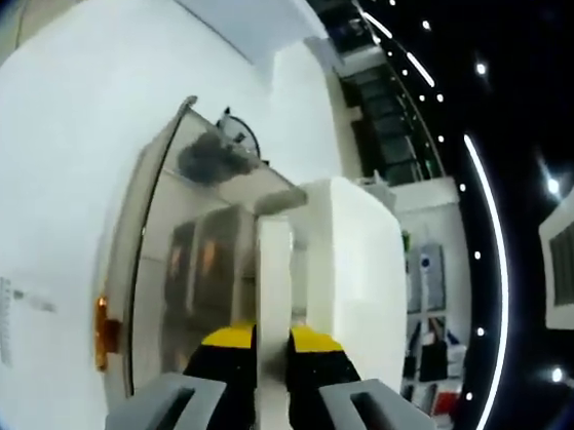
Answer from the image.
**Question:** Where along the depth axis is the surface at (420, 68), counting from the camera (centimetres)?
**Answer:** approximately 338.9 cm

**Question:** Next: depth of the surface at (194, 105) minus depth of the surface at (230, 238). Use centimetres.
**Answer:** approximately 14.6 cm

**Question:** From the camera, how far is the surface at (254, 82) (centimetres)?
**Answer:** approximately 53.7 cm

